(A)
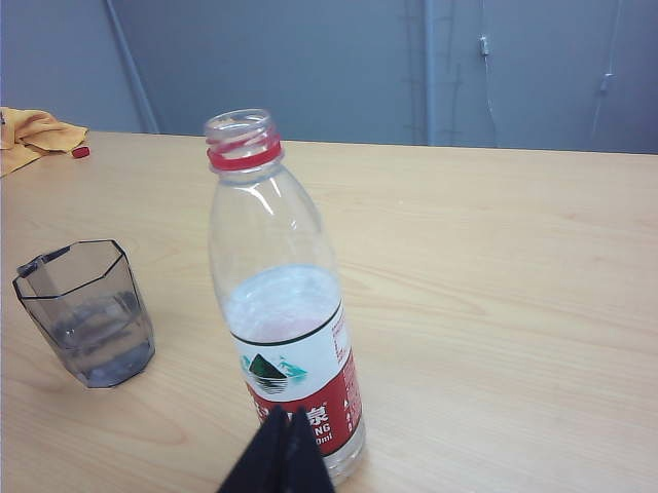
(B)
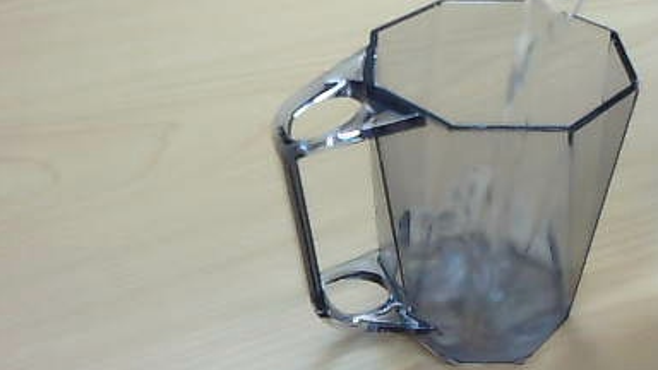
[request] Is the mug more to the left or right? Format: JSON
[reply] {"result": "right"}
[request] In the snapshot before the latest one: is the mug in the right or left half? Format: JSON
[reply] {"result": "left"}
